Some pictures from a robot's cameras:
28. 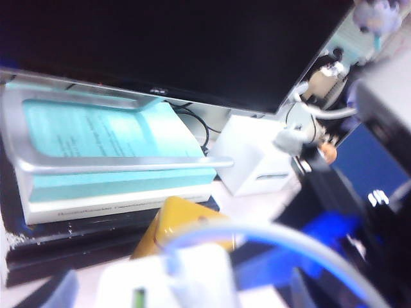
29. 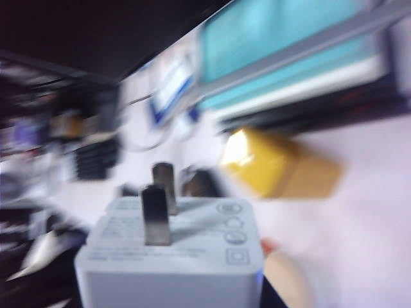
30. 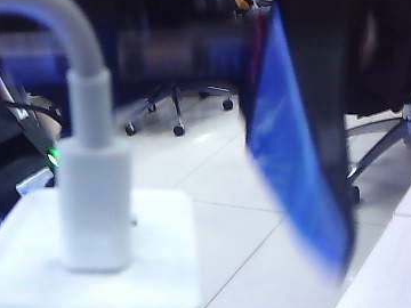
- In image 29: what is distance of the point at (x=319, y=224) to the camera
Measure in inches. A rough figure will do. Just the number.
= 16
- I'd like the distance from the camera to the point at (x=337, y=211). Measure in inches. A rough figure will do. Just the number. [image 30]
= 4
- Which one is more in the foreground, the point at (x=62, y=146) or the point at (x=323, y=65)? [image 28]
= point at (x=62, y=146)
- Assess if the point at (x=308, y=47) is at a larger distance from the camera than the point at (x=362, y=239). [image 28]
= yep
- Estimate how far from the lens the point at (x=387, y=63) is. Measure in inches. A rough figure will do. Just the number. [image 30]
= 67
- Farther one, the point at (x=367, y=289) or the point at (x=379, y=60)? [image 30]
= point at (x=379, y=60)
